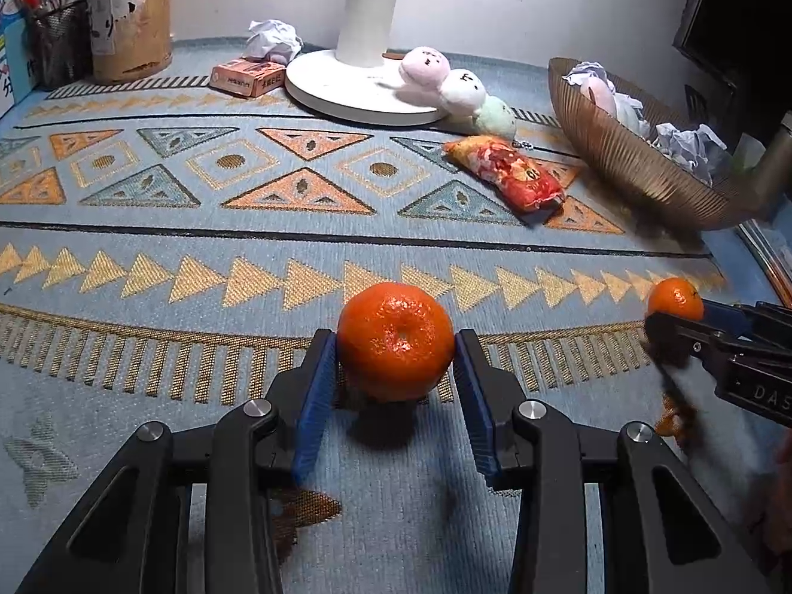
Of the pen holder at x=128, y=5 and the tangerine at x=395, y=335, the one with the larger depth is the pen holder.
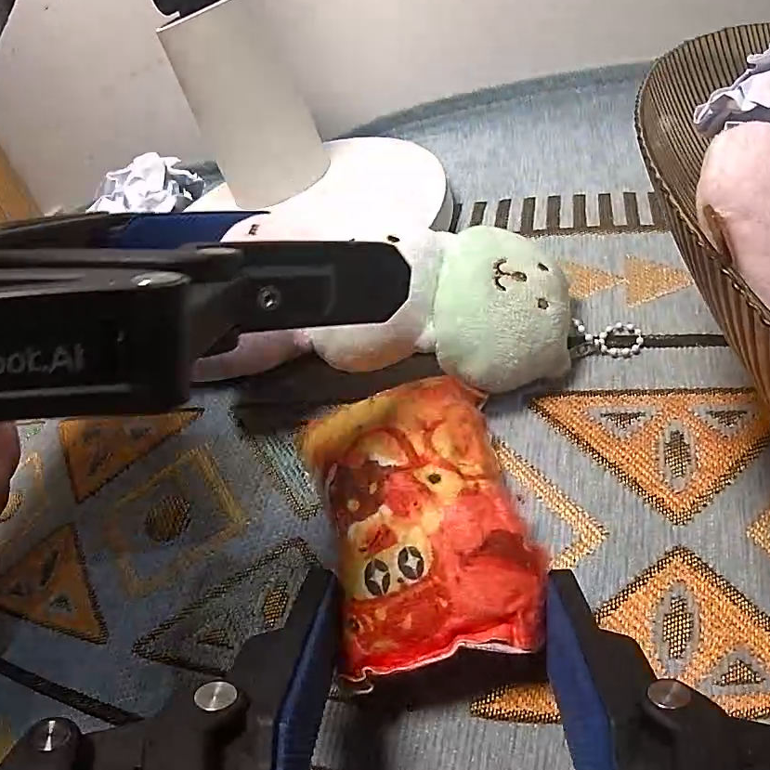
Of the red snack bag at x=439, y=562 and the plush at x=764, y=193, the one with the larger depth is the red snack bag.
